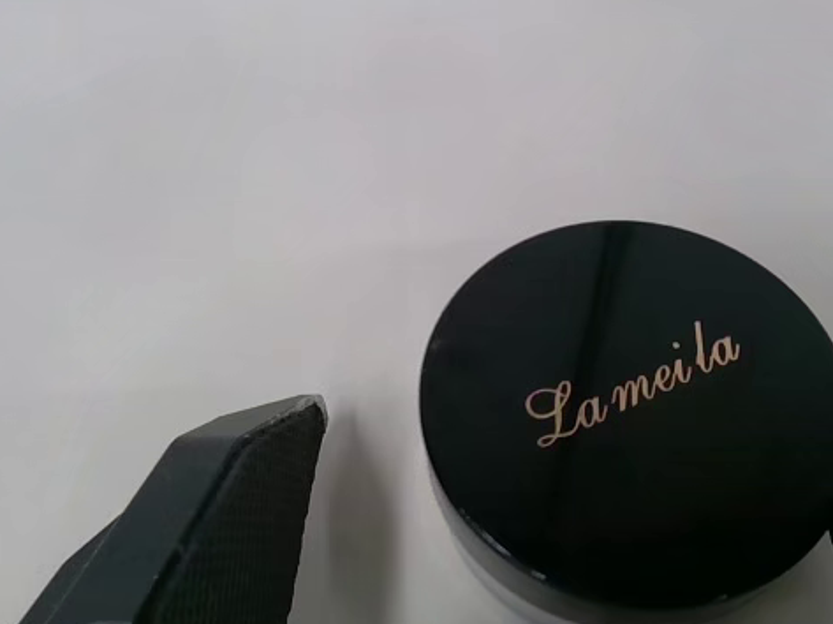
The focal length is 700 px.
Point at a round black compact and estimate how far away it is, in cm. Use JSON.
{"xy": [636, 406], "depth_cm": 7.7}
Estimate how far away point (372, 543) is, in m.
0.100
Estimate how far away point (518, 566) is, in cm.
7.0
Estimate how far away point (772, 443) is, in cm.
7.5
